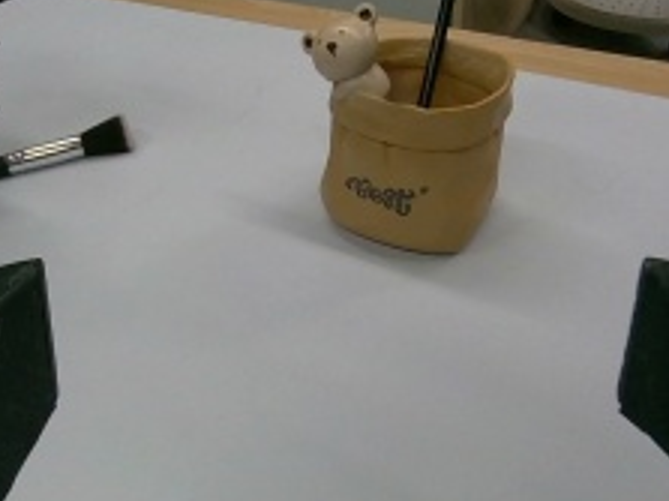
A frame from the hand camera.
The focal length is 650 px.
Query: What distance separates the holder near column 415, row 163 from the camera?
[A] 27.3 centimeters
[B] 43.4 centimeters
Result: A
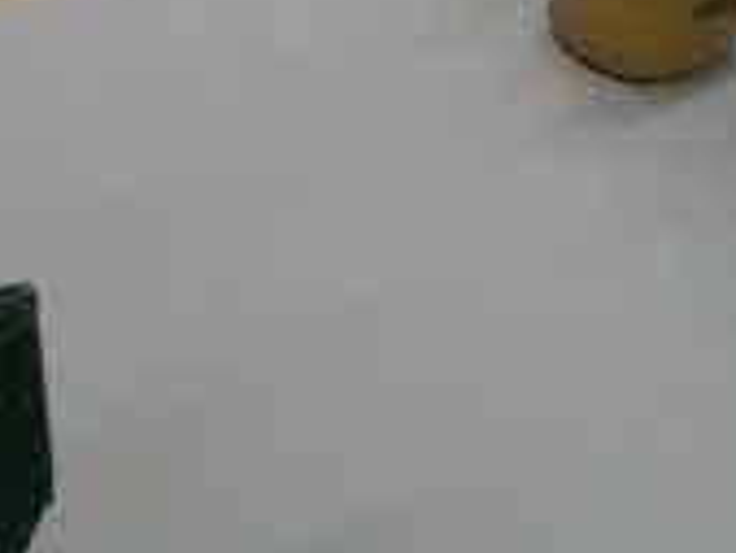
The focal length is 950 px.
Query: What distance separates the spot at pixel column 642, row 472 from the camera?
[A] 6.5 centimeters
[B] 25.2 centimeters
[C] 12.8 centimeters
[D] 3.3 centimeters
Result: B
